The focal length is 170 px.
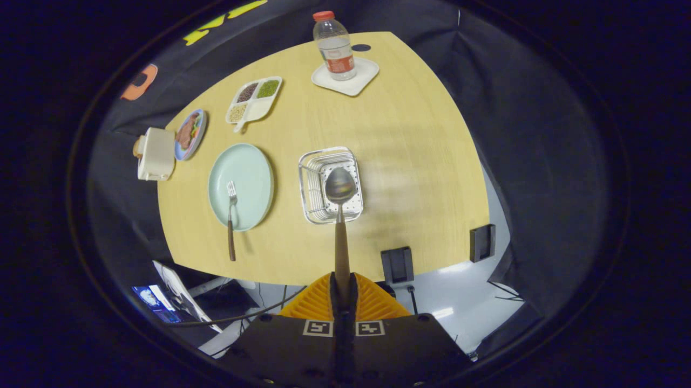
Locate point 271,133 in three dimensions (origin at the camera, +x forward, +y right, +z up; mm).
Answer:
(334, -176, 163)

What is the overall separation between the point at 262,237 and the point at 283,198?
11.7 centimetres

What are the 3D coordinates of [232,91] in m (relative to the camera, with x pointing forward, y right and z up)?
(0.359, -0.392, 0.404)

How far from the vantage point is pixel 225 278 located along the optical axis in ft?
3.665

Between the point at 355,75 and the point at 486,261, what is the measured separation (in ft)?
5.127

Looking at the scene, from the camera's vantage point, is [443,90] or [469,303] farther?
[469,303]

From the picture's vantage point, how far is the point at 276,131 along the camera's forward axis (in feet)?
1.089

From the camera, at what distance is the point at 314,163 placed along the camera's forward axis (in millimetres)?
263

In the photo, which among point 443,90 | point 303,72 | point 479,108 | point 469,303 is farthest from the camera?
point 469,303

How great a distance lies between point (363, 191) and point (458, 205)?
0.597 feet

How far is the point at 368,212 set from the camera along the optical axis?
30.5 cm

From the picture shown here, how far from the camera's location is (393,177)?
0.979 ft

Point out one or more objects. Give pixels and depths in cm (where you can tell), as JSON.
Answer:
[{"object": "fork", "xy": [231, 218], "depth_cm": 33.8}, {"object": "water bottle", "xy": [334, 46]}, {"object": "pale green plate", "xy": [249, 170], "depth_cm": 33.5}, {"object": "wire cutlery holder", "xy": [312, 188]}, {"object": "spoon", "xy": [340, 215]}]

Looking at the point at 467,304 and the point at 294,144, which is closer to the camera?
the point at 294,144

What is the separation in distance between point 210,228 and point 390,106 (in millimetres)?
574

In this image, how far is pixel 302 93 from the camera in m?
0.328

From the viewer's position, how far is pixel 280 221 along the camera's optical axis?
332 millimetres

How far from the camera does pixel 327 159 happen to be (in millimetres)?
270
